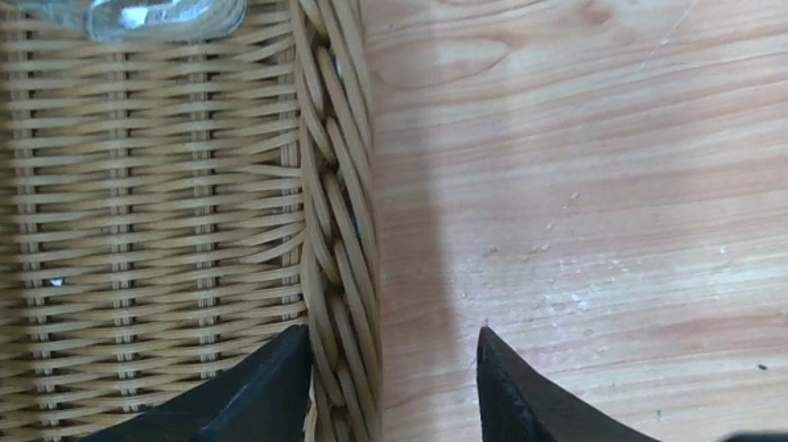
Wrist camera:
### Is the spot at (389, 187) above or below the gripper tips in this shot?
Above.

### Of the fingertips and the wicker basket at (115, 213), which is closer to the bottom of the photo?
The fingertips.

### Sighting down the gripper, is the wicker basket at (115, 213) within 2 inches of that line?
no

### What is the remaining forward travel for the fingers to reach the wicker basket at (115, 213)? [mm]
48 millimeters.

